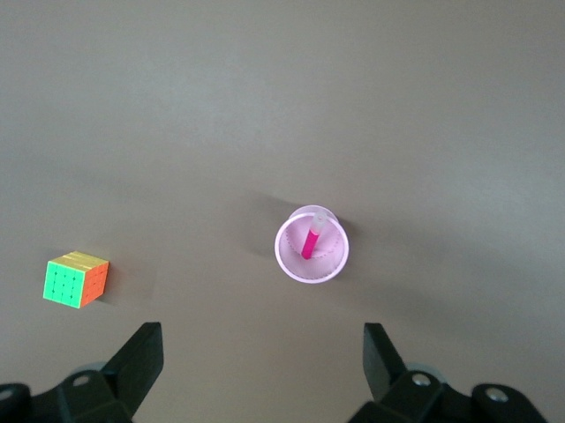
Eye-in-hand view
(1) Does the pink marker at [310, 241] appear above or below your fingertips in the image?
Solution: In the image, the pink marker at [310, 241] is above the fingertips.
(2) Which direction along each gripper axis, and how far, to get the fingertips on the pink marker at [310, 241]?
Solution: The fingertips need to go 43 millimeters to the right, 2 millimeters up and 289 millimeters forward.
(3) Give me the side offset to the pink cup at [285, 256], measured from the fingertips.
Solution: 11 millimeters to the right, roughly.
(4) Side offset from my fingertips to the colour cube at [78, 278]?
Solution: Roughly 293 millimeters to the left.
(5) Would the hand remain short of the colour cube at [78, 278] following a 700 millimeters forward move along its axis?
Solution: no
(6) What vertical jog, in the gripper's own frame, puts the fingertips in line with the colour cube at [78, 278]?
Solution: For the arm to point straight at the colour cube at [78, 278], its up/down shift in the tool frame is 60 millimeters down.
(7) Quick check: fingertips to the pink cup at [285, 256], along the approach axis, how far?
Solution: 294 millimeters or so.
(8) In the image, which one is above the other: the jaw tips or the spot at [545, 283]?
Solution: In the image, the spot at [545, 283] is above the jaw tips.
